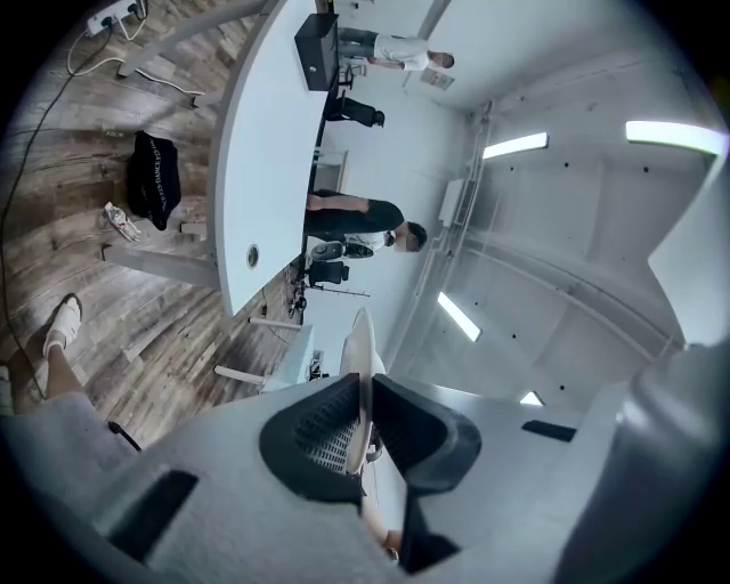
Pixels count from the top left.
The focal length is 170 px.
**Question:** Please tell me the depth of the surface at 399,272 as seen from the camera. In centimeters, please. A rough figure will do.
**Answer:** I'd say 403 cm.

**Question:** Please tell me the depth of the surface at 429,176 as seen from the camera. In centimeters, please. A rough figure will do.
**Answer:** I'd say 320 cm.

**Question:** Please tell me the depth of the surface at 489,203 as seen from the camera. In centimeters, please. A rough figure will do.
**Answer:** I'd say 266 cm.

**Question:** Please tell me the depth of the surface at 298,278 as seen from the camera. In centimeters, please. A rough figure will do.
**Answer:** I'd say 340 cm.

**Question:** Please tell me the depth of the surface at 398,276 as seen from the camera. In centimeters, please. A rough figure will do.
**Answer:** I'd say 407 cm.

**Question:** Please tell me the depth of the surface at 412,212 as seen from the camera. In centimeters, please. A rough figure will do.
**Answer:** I'd say 351 cm.

